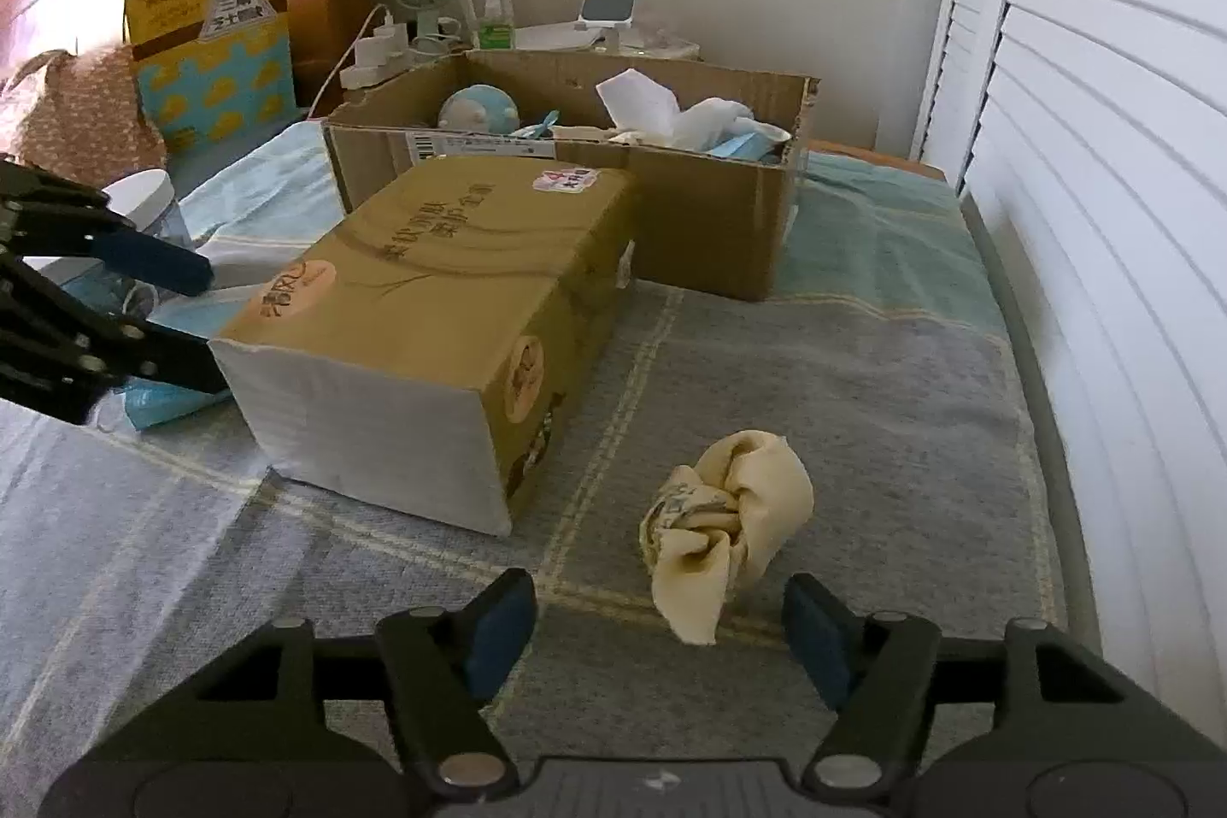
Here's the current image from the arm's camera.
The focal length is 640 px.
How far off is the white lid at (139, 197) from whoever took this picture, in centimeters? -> About 21.6 centimeters
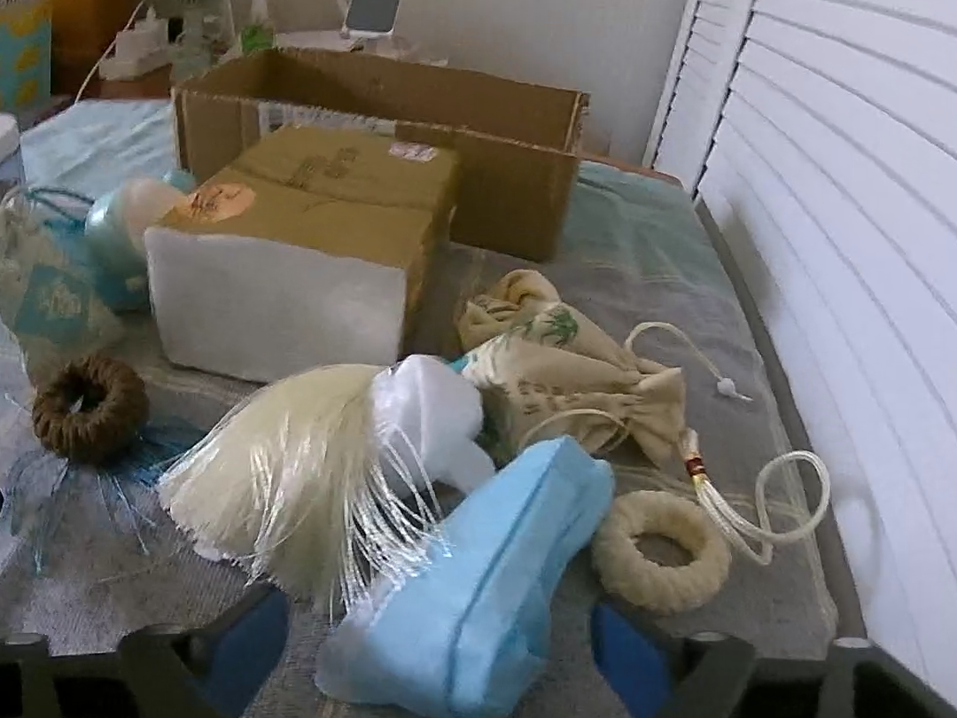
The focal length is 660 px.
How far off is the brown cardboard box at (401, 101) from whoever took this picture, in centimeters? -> About 40.6 centimeters
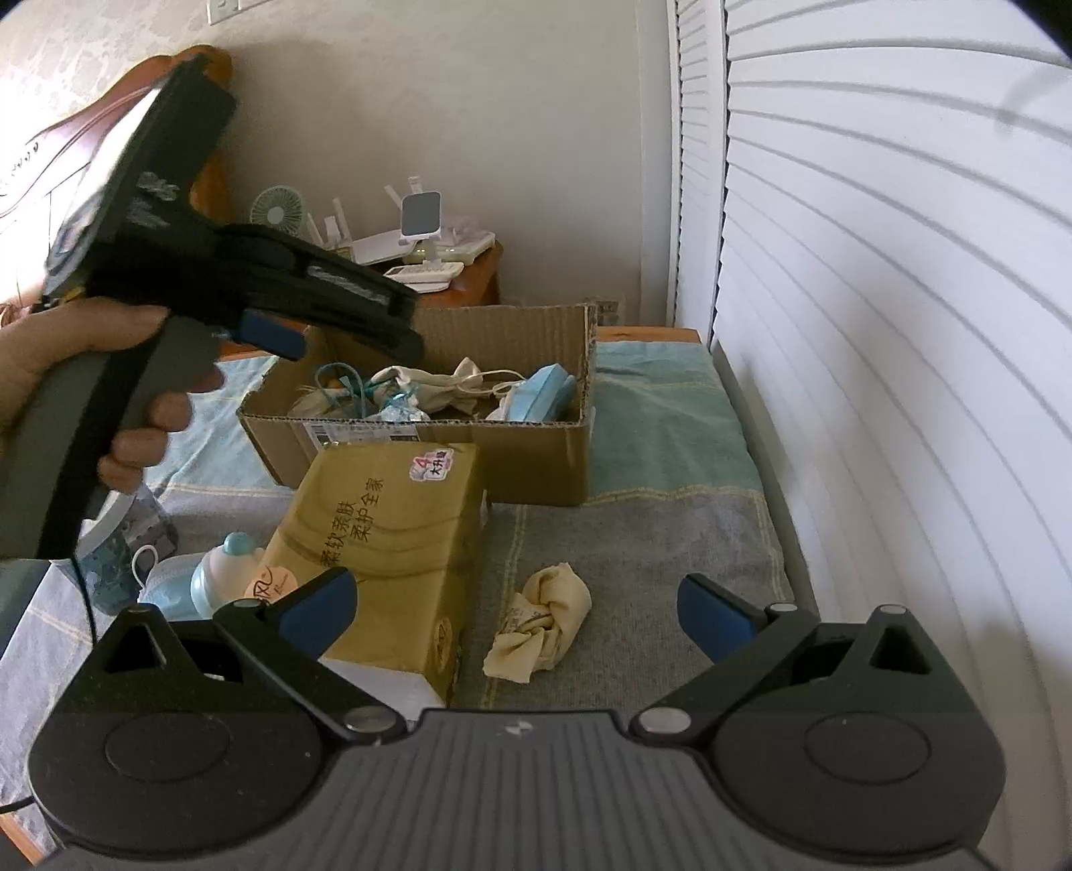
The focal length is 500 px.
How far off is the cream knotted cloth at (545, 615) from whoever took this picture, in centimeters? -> About 22.1 centimeters
